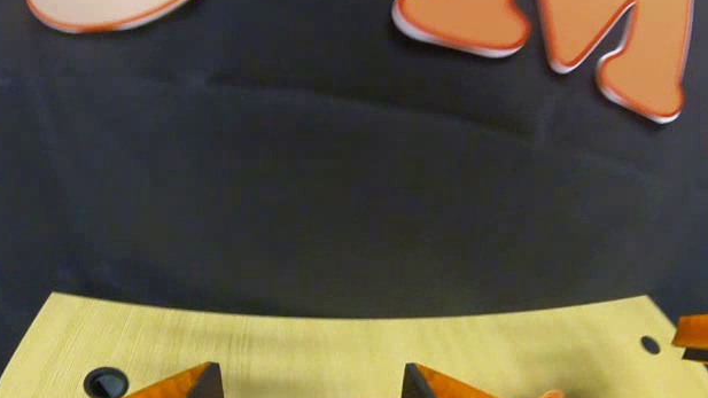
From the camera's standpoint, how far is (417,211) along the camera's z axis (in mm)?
388

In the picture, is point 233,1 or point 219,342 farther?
point 219,342

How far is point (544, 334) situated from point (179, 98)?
0.59 meters

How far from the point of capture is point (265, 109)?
0.31 m

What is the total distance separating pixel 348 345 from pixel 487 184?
0.27m

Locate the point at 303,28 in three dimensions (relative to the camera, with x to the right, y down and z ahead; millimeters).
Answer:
(-38, -162, 273)

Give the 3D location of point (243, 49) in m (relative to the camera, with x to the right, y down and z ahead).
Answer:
(-0.089, -0.145, 0.277)

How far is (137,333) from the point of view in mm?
369

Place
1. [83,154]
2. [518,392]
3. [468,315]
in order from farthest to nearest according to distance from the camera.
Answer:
[468,315] > [518,392] > [83,154]

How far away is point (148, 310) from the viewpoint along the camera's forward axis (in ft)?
1.34

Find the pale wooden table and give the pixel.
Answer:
[292,352]

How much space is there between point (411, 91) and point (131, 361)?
443mm

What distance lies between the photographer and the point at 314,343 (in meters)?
0.42

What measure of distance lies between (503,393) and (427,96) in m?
0.39

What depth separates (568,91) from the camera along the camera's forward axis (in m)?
0.32

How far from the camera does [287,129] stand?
321 millimetres

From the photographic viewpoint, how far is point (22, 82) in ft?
0.79

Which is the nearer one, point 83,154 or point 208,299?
point 83,154
